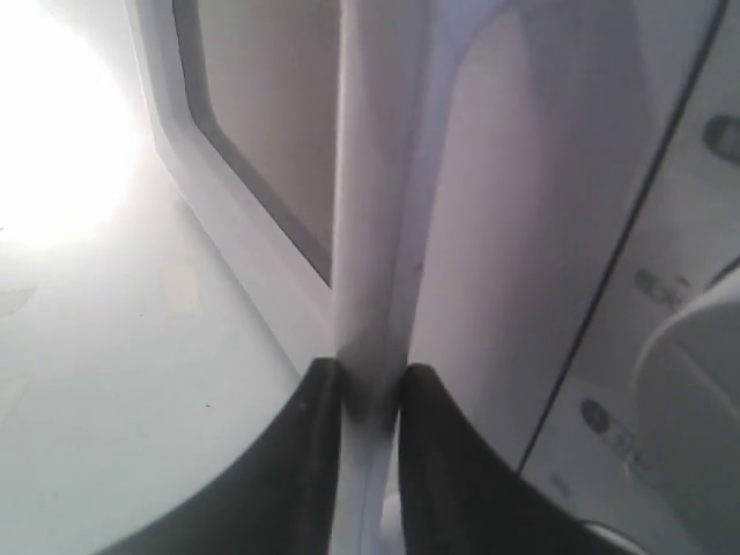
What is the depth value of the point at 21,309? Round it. roughly 31 cm
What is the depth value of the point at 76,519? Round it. roughly 23 cm
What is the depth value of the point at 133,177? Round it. roughly 41 cm
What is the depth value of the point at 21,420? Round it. roughly 26 cm
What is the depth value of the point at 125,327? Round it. roughly 30 cm
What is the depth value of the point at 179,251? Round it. roughly 35 cm
